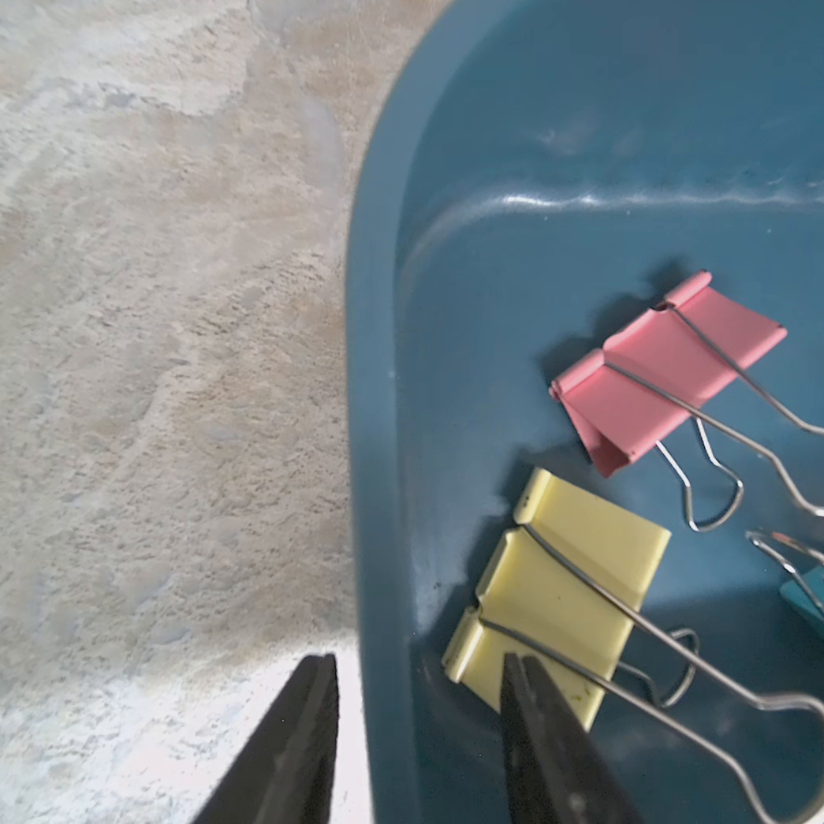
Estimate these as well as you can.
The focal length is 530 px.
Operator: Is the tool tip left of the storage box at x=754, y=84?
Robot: yes
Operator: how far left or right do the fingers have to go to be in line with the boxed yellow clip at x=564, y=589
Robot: 2.9 cm to the right
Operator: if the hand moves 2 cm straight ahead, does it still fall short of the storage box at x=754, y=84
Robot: yes
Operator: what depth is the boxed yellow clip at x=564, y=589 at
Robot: 11.6 cm
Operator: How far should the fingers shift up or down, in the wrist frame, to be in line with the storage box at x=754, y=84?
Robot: 8.6 cm up
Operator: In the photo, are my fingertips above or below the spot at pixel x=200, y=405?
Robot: below
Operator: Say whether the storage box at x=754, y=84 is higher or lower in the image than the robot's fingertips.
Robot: higher
